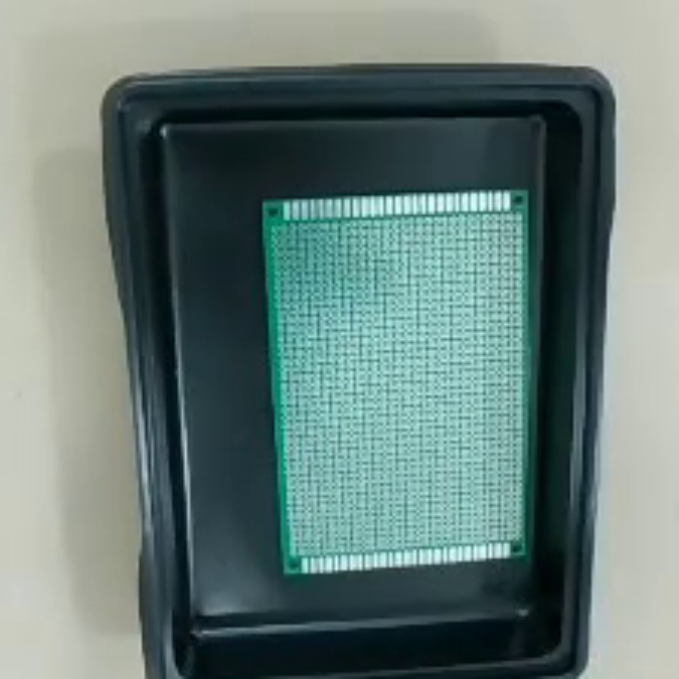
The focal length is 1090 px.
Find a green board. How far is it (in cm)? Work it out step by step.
Location: (402, 384)
Opposite edges: (395, 193), (413, 564)
Size in pixels = sqrt((413 - 395)^2 + (564 - 193)^2) = 371 px
Real size: about 11.8 cm
Distance from the camera = focal length * real size / size in pixels = 1090 * 11.8 / 371 = 34.7 cm
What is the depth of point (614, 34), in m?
0.307
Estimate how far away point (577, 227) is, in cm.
29.5
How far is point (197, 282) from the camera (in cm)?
31.8
